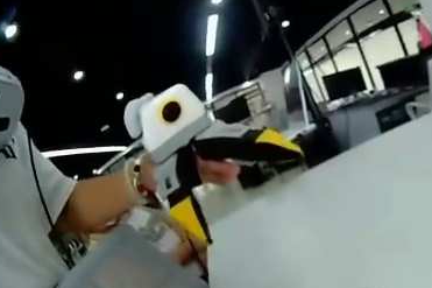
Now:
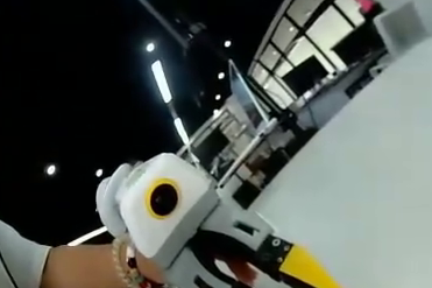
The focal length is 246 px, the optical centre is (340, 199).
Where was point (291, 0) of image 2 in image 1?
[359, 7]
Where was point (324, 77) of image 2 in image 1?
[361, 91]
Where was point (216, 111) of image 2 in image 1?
[247, 81]
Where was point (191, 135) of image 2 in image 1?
[215, 94]
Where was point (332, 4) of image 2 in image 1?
[395, 25]
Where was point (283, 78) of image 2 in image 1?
[323, 77]
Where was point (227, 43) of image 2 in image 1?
[285, 23]
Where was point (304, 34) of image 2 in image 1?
[357, 41]
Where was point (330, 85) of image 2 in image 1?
[364, 102]
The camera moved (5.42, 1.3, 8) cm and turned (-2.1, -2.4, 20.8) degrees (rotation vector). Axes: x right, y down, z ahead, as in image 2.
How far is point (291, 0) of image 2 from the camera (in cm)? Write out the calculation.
In image 1: (359, 7)
Lens distortion: too large to triangulate
Depth by eye ≈ 283.8 cm
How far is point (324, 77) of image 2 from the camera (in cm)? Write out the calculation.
In image 1: (361, 91)
Lens distortion: too large to triangulate
Depth by eye ≈ 260.6 cm
